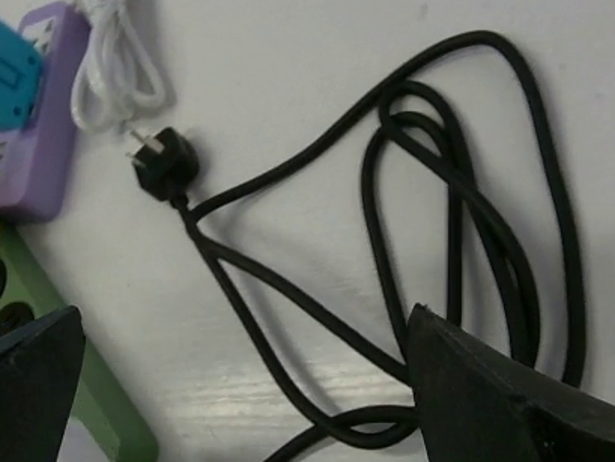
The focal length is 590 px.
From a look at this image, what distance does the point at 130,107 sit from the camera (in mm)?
366

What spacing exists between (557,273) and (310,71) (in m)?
0.170

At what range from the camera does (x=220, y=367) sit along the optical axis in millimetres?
295

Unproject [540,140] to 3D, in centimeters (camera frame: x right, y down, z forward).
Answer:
(9.8, -3.8, 25.9)

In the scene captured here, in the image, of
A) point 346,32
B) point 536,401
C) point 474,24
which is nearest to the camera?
point 536,401

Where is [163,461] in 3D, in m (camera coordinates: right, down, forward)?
(-0.073, 0.116, 0.290)

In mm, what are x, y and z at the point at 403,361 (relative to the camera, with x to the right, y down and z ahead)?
(41, 57, 258)

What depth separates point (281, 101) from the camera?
13.19 inches

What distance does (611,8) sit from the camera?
0.274 meters

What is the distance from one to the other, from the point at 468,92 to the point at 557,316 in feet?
0.373

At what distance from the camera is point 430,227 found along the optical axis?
0.897 feet

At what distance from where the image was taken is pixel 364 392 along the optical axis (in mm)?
260

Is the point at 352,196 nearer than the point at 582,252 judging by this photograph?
No

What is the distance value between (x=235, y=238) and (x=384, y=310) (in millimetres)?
94

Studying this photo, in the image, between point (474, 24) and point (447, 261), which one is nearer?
point (447, 261)

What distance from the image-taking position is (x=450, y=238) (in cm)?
25.9

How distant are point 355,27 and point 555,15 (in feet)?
0.330

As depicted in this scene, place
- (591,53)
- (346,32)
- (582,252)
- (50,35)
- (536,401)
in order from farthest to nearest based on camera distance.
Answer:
(50,35) → (346,32) → (591,53) → (582,252) → (536,401)

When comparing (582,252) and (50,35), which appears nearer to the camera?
(582,252)

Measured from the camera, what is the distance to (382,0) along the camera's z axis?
32.9 centimetres

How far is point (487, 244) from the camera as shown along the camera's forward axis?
0.242m

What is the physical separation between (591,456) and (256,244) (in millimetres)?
250

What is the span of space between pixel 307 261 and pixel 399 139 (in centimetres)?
7.3
